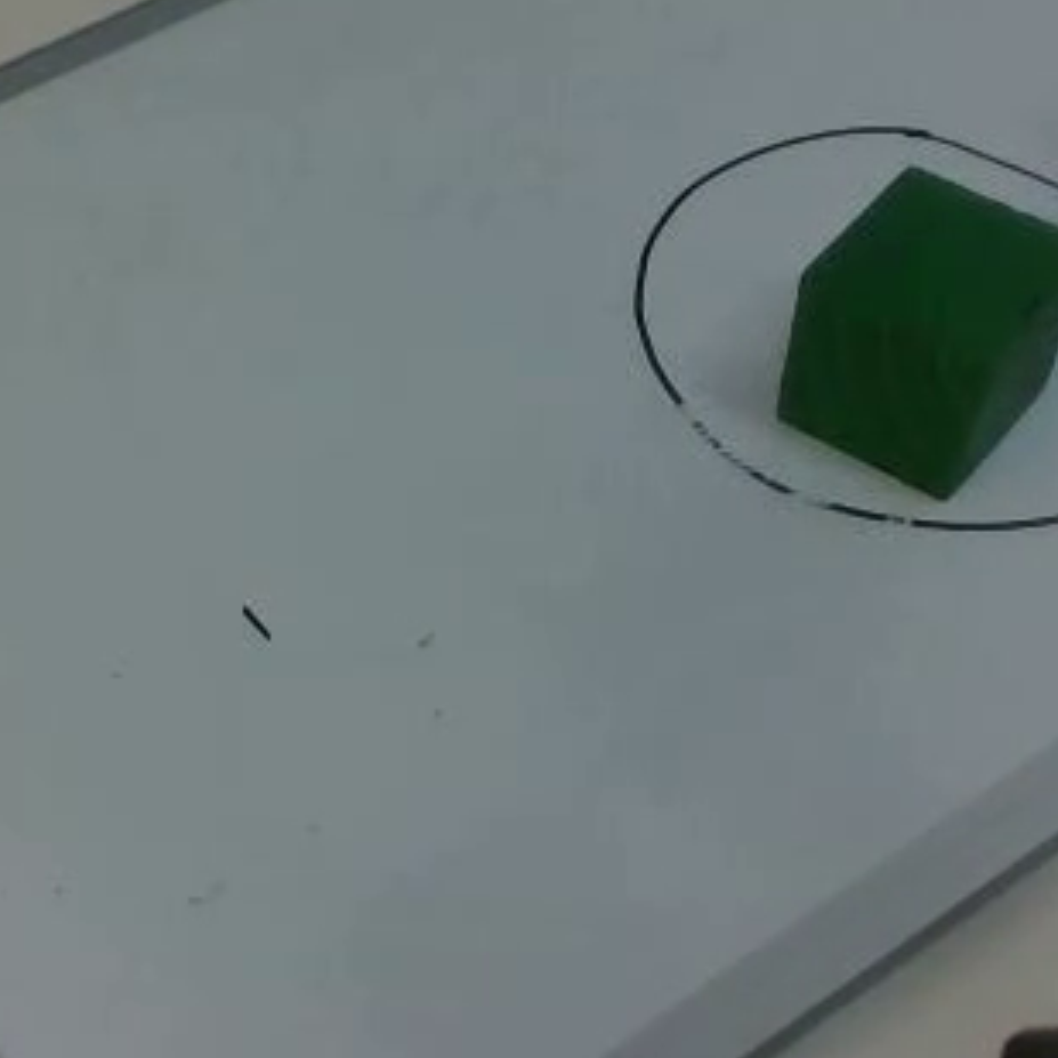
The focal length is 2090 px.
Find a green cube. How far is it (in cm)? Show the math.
Pixel: (933, 313)
Edges: (859, 459), (989, 199)
Size in the image = √((989 − 859)² + (459 − 199)²) = 291 px
Real size ≈ 6.8 cm
Distance from the camera = focal length × real size / size in the image = 2090 × 6.8 / 291 = 48.8 cm
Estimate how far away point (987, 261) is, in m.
0.493
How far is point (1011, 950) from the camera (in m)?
0.436
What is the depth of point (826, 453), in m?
0.525
